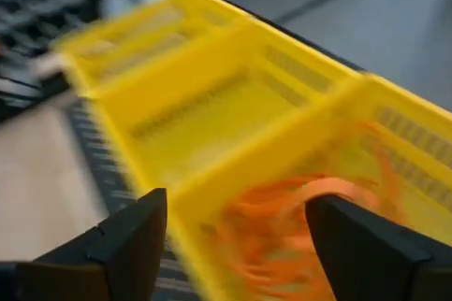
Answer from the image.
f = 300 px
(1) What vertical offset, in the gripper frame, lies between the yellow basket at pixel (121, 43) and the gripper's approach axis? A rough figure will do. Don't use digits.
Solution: five centimetres up
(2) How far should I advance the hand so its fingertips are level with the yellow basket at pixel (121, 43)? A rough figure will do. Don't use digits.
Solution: twenty-three centimetres
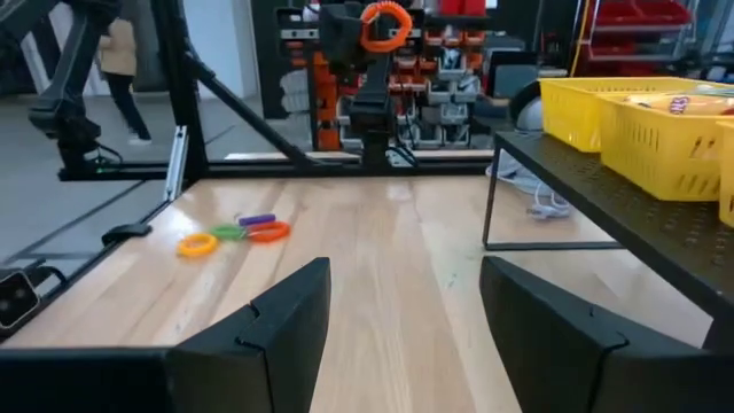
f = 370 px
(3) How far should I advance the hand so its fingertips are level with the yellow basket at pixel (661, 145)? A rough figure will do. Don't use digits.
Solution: thirteen centimetres
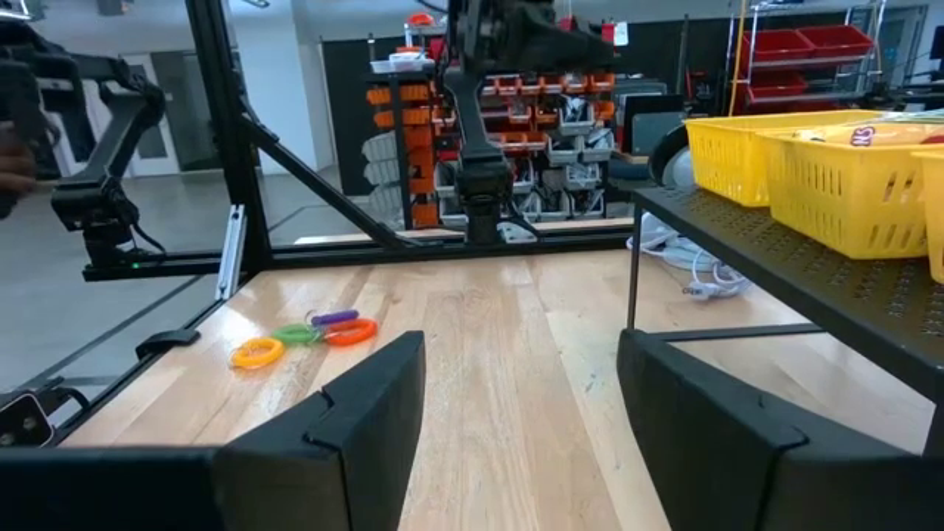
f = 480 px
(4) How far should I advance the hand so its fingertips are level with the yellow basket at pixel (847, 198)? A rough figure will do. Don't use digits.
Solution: thirteen centimetres
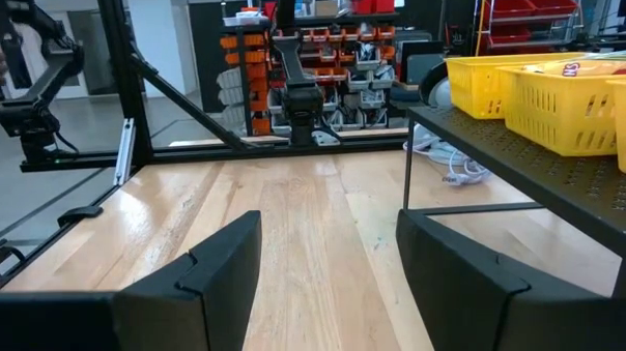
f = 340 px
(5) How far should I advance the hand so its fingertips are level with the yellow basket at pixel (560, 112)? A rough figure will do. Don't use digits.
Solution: thirteen centimetres
